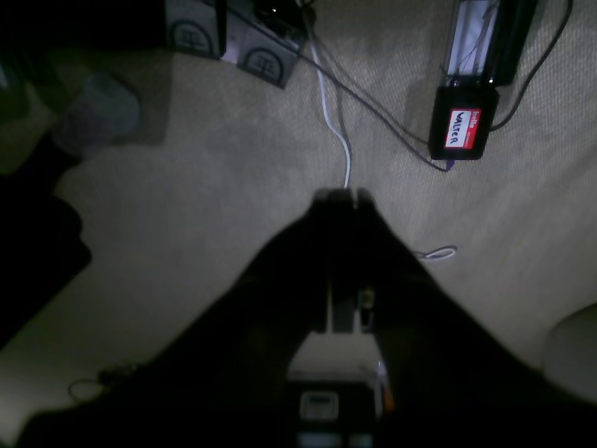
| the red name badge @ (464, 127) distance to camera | 55 cm |
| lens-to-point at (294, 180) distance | 72 cm |
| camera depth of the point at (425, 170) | 67 cm |
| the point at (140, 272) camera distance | 98 cm |
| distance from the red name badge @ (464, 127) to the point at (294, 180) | 35 cm |
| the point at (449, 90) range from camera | 53 cm |
